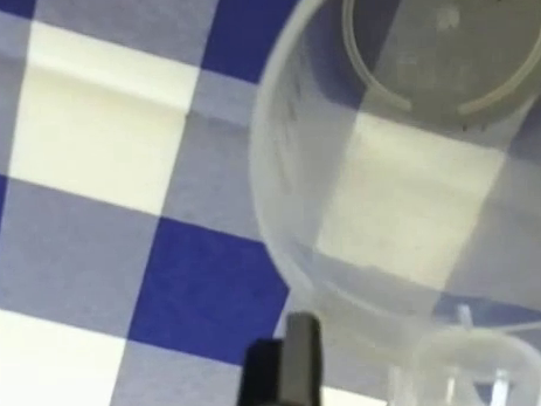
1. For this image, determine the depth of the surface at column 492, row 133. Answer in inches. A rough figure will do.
9 in
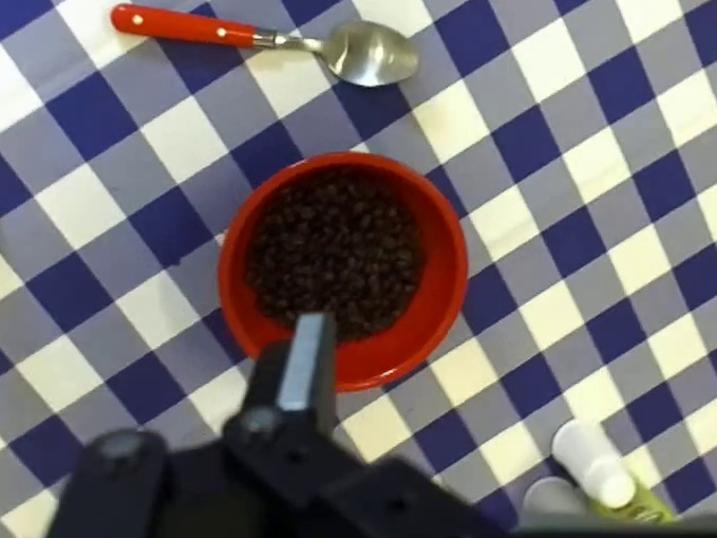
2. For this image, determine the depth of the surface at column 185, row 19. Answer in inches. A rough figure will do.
19 in
